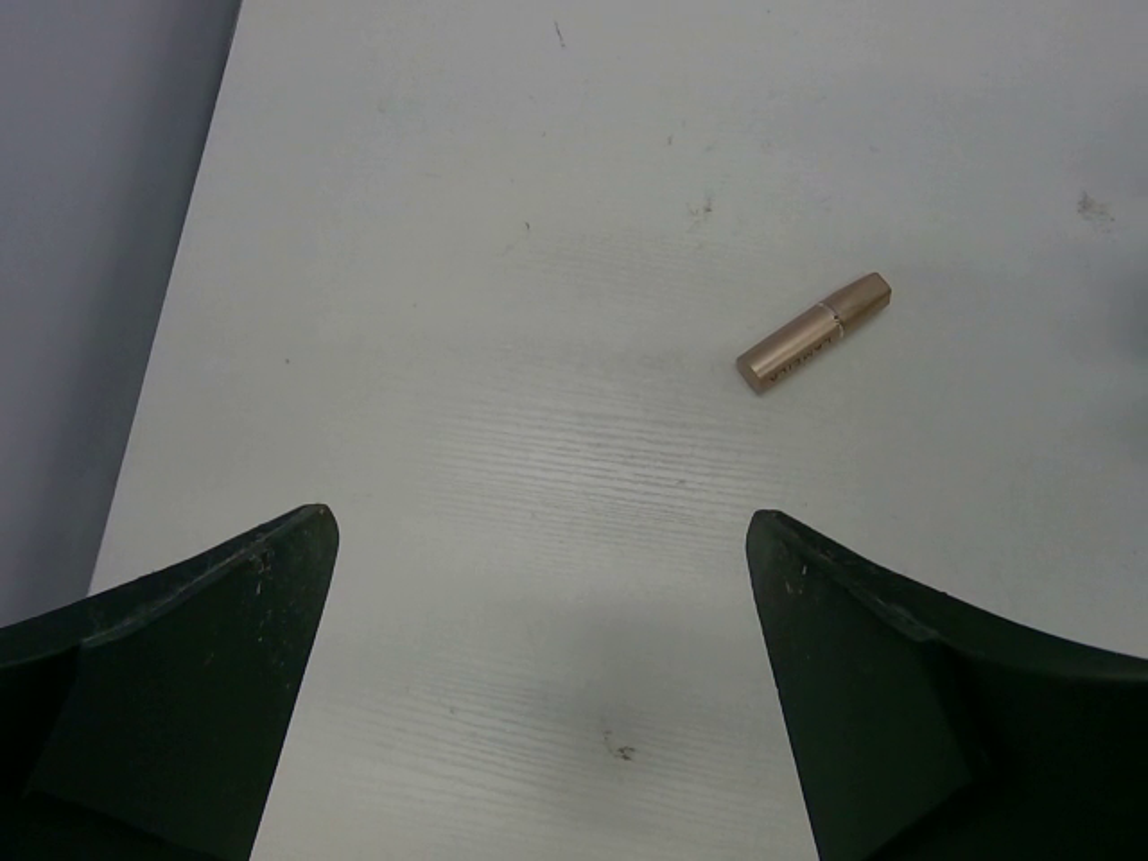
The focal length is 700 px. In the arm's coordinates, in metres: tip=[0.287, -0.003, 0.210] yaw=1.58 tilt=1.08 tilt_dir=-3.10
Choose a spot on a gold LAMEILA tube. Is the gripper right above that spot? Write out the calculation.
Gold LAMEILA tube: at (766, 363)
Where the gripper would land: (581, 557)
Error right in the image ≈ 0.090 m
Error up in the image ≈ 0.090 m
Image right, in the arm's axes = (cos(yaw), sin(yaw)) = (cos(1.58), sin(1.58)) = (-0.009, 1.000)
Image up, in the arm's axes = (-sin(yaw), cos(yaw)) = (-1.000, -0.009)
Move = error right × image right + error up × image up = 0.090 × (-0.009, 1.000) + 0.090 × (-1.000, -0.009) = (-0.091, 0.089) m
Target = tip + move = (0.287, -0.003) + (-0.091, 0.089) = (0.196, 0.086) m
Distance to move = √((-0.091)² + 0.089²) = 0.127 m
Lined up (within 0.02 m)? 0.127 ≥ 0.02, so no
